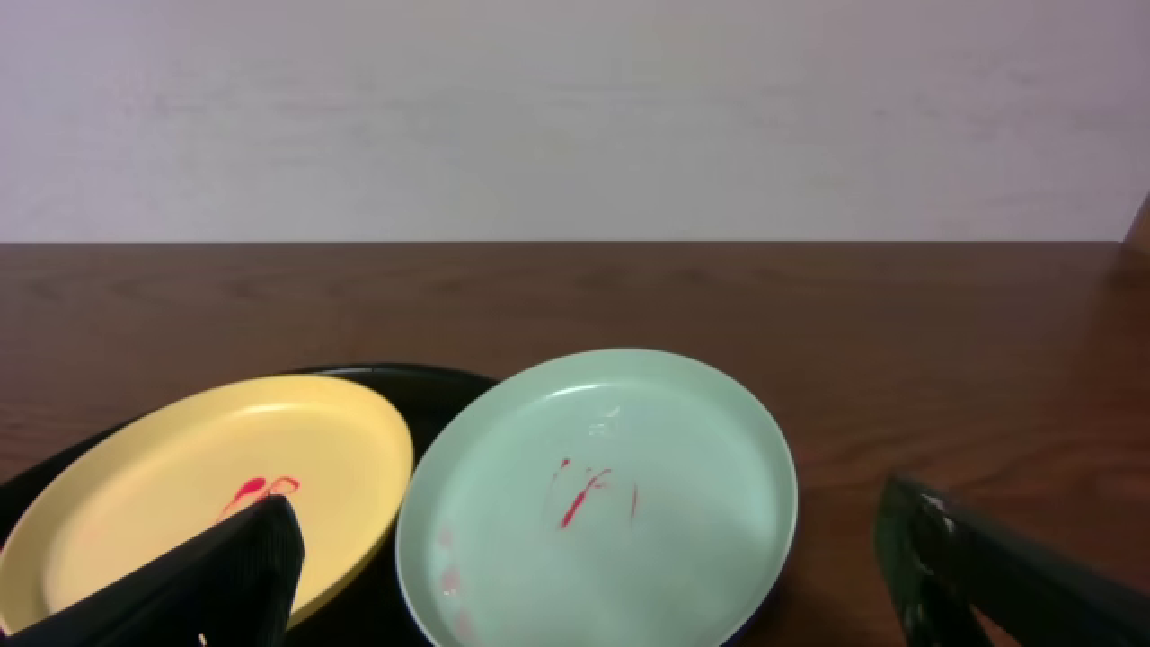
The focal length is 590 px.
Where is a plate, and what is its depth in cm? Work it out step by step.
Pixel: (601, 511)
Edges: (406, 498), (796, 498)
Size in the image = 796 − 406 = 390 px
Real size ≈ 18.1 cm
Distance = focal length × real size / size in the image = 590 × 18.1 / 390 = 27.4 cm
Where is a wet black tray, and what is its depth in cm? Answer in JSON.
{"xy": [365, 619], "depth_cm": 25.3}
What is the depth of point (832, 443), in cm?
35.2
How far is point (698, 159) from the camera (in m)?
0.570
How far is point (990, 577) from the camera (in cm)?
6.9
